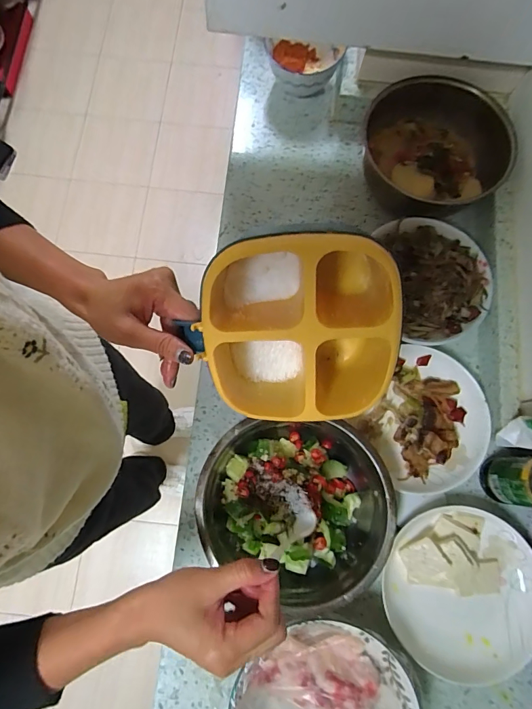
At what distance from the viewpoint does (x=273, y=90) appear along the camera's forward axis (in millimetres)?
619

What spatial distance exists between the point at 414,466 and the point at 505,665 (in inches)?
8.46

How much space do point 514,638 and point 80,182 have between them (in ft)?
5.769

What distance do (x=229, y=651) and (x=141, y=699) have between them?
48.15 inches

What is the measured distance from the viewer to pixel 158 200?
59.61 inches

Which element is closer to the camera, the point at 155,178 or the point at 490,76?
the point at 490,76

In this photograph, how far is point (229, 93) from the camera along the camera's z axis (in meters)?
1.642

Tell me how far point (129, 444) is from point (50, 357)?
3.395ft

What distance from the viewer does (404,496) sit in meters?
0.436

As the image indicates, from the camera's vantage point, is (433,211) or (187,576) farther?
(433,211)

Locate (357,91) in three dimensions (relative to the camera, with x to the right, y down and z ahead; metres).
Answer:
(0.125, -0.364, 0.569)

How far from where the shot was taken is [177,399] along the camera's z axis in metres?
1.206

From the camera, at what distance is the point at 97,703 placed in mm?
1056

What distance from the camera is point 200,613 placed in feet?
0.823

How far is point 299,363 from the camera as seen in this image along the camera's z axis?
1.121 feet

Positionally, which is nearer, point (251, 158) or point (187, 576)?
point (187, 576)

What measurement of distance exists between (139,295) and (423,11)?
1.533 ft

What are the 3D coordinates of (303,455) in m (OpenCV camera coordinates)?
(0.042, 0.117, 0.441)

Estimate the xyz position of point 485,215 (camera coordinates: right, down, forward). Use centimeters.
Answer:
(28.3, -17.9, 53.0)

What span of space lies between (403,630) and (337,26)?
695 millimetres

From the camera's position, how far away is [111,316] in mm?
289

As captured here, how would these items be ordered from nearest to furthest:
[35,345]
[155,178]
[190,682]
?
[35,345] < [190,682] < [155,178]

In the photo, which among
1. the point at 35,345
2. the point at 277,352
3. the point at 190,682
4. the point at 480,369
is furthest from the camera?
the point at 480,369
